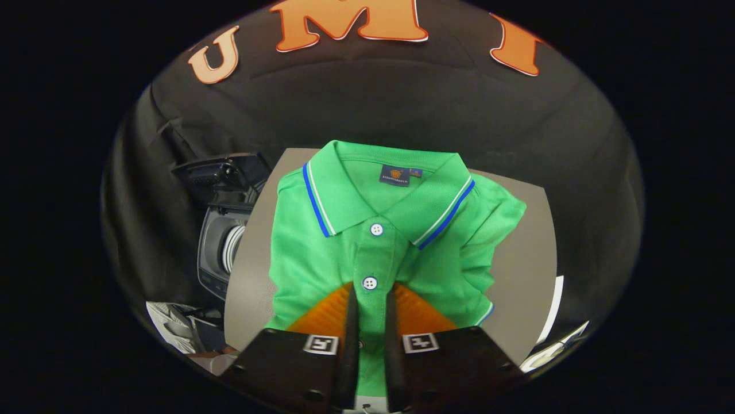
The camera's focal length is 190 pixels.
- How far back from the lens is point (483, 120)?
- 0.471 meters
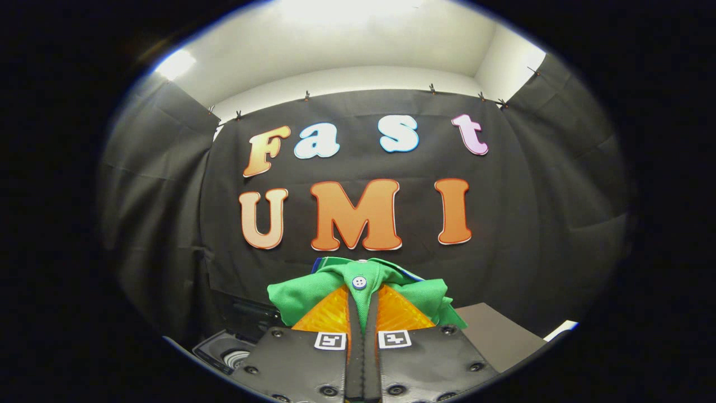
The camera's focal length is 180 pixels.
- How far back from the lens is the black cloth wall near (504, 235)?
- 0.806 meters
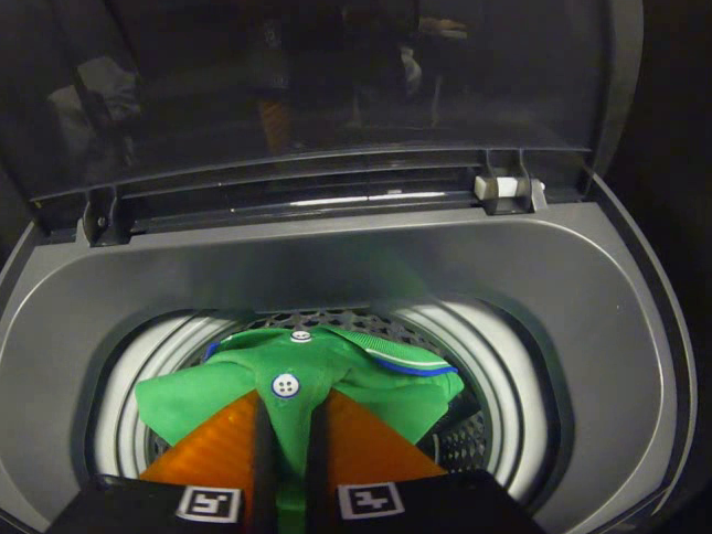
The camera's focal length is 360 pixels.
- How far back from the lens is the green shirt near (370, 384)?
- 0.148 meters
